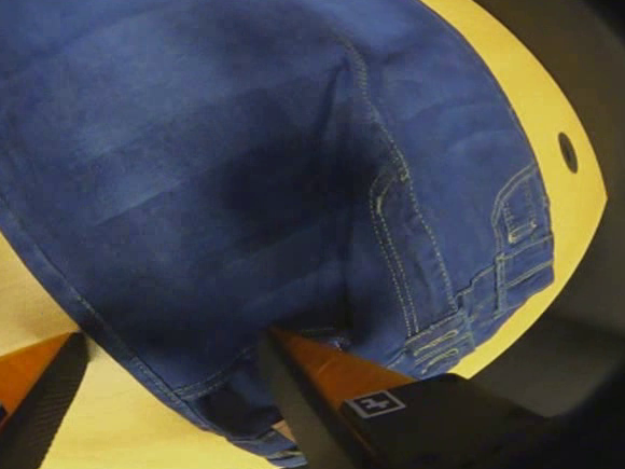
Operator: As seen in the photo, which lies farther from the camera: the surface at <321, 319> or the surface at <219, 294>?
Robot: the surface at <321, 319>
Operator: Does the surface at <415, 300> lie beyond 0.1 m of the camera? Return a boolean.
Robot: true
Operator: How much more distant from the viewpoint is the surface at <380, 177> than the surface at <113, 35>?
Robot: approx. 0.056 m
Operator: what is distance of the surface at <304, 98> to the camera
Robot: approx. 0.144 m
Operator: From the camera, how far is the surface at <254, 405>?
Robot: approx. 0.153 m
